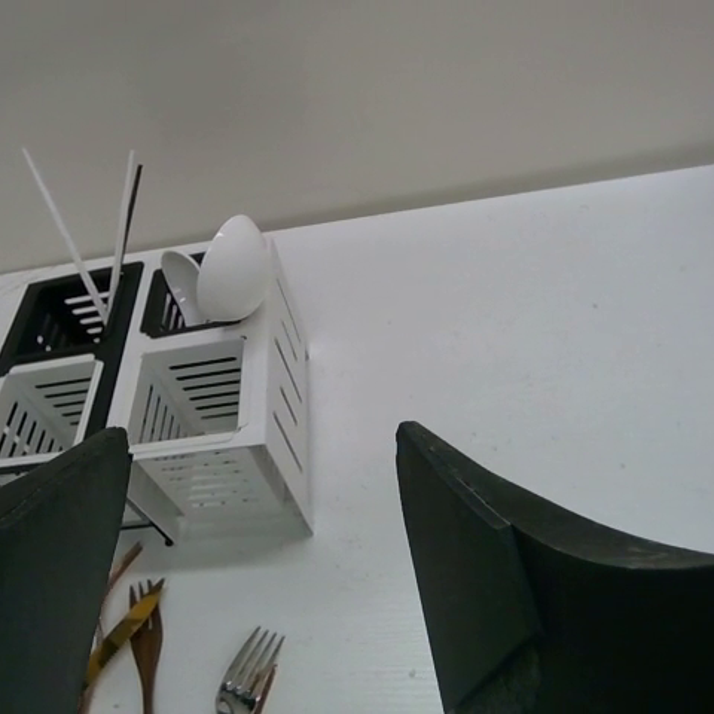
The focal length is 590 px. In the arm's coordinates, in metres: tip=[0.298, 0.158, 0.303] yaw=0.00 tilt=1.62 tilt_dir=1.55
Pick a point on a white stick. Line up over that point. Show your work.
White stick: pixel (98, 304)
Spot straight below the gripper: (397, 703)
Offset right in the image: about -0.180 m
Offset up in the image: about 0.262 m
Image right, in the arm's axes = (cos(yaw), sin(yaw)) = (cos(0.00), sin(0.00)) = (1.000, 0.000)
Image up, in the arm's axes = (-sin(yaw), cos(yaw)) = (0.000, 1.000)
Move = offset right * image right + offset up * image up = -0.180 * (1.000, 0.000) + 0.262 * (0.000, 1.000) = (-0.180, 0.262) m
Target = tip + move = (0.298, 0.158) + (-0.180, 0.262) = (0.118, 0.420) m
Distance to move = sqrt((-0.180)^2 + 0.262^2) = 0.318 m
Lined up to begin with (within 0.02 m)? 0.318 >= 0.02, so no
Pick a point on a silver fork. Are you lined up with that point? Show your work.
Silver fork: pixel (261, 670)
Spot straight below the gripper: (397, 703)
Offset right in the image: about -0.084 m
Offset up in the image: about 0.024 m
Image right, in the arm's axes = (cos(yaw), sin(yaw)) = (cos(0.00), sin(0.00)) = (1.000, 0.000)
Image up, in the arm's axes = (-sin(yaw), cos(yaw)) = (0.000, 1.000)
Move = offset right * image right + offset up * image up = -0.084 * (1.000, 0.000) + 0.024 * (0.000, 1.000) = (-0.084, 0.024) m
Target = tip + move = (0.298, 0.158) + (-0.084, 0.024) = (0.214, 0.182) m
Distance to move = sqrt((-0.084)^2 + 0.024^2) = 0.087 m
Lined up (within 0.02 m)? 0.087 >= 0.02, so no
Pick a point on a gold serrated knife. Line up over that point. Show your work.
Gold serrated knife: pixel (139, 613)
Spot straight below the gripper: (397, 703)
Offset right in the image: about -0.171 m
Offset up in the image: about 0.065 m
Image right, in the arm's axes = (cos(yaw), sin(yaw)) = (cos(0.00), sin(0.00)) = (1.000, 0.000)
Image up, in the arm's axes = (-sin(yaw), cos(yaw)) = (0.000, 1.000)
Move = offset right * image right + offset up * image up = -0.171 * (1.000, 0.000) + 0.065 * (0.000, 1.000) = (-0.171, 0.065) m
Target = tip + move = (0.298, 0.158) + (-0.171, 0.065) = (0.127, 0.223) m
Distance to move = sqrt((-0.171)^2 + 0.065^2) = 0.183 m
Lined up to begin with (within 0.02 m)? 0.183 >= 0.02, so no
